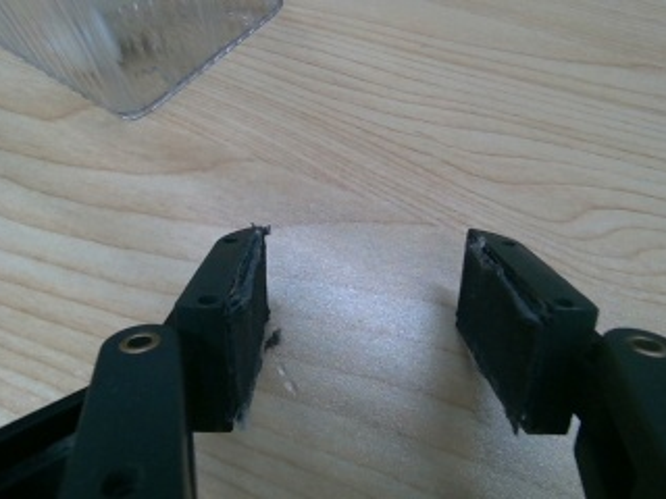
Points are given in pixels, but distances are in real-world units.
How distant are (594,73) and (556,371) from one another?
12.7cm

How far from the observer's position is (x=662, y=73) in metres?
0.154

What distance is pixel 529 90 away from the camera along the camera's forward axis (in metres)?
0.149

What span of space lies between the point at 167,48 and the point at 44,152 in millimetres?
48

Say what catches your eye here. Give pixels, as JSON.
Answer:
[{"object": "clear box", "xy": [121, 46]}]

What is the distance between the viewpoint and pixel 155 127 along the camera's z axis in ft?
0.453

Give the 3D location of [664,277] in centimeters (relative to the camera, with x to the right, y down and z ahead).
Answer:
(8.5, 0.7, 11.6)

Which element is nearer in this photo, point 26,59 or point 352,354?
point 352,354

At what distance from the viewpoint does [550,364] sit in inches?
2.71

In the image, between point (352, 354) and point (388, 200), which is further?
point (388, 200)

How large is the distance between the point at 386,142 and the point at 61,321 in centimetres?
9.9

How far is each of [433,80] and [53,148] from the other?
0.122m

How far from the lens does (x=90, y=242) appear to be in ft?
0.387

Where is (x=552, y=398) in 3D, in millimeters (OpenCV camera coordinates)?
(34, 23, 71)

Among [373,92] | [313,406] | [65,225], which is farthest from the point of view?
[373,92]

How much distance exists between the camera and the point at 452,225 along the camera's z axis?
0.122 meters

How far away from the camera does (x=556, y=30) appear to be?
16.5 cm

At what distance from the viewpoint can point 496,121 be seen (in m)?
0.142
